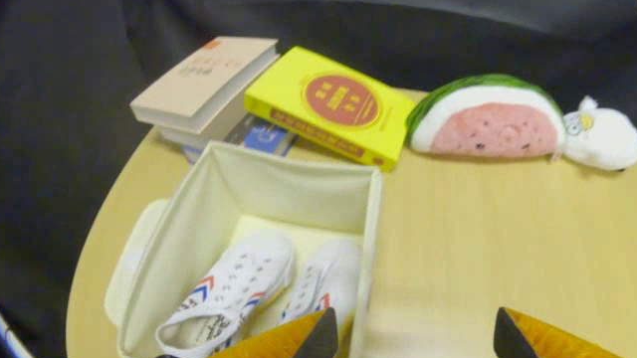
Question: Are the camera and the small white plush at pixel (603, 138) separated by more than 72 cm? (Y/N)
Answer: N

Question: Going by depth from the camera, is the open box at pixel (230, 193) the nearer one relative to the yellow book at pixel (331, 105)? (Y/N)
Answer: Y

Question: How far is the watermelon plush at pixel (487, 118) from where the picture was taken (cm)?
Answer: 43.7

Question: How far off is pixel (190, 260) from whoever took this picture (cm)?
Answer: 33.5

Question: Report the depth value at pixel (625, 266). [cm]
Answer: 32.7

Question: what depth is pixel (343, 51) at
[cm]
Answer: 68.6

